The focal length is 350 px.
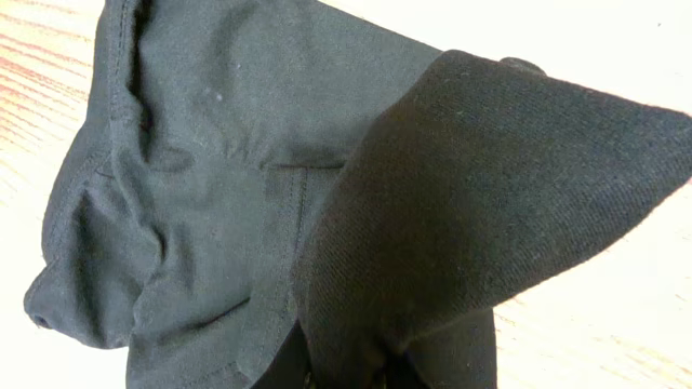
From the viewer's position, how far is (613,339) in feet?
0.619

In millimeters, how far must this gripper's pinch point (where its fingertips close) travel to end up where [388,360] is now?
34

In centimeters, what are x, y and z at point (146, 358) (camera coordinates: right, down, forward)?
(-11.6, 9.8, 20.6)

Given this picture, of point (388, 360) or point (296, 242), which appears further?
point (296, 242)

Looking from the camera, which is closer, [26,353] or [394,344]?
[394,344]

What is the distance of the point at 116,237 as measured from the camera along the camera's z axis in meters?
0.207

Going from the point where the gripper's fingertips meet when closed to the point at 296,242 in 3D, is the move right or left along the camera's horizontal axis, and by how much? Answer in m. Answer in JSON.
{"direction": "left", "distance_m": 0.025}

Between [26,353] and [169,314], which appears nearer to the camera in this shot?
[169,314]

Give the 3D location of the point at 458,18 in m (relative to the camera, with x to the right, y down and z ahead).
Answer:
(0.064, -0.096, 0.192)

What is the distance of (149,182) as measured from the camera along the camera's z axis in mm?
204

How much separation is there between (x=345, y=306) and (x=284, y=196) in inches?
4.87

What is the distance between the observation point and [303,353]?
0.065 meters

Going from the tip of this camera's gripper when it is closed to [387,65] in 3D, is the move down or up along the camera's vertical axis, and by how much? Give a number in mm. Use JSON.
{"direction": "up", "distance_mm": 104}

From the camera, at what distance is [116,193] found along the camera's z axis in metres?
0.206

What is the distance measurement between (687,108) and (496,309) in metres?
0.145

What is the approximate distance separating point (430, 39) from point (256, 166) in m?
0.121

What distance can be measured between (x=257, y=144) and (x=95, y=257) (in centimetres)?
11.8

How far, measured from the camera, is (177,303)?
7.98 inches

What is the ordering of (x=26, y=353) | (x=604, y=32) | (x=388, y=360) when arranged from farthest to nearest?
(x=26, y=353), (x=604, y=32), (x=388, y=360)

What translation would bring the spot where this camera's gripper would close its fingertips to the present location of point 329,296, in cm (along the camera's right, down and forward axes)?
(-0.3, -1.1, -1.4)

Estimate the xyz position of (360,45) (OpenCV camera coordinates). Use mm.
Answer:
(10, -81, 193)

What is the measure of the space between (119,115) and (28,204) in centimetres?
8.9

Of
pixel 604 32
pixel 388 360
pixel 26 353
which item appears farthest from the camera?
pixel 26 353

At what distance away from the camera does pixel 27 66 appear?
0.218 m

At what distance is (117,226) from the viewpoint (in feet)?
0.680

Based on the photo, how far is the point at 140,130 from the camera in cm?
20.3

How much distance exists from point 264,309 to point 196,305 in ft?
0.140
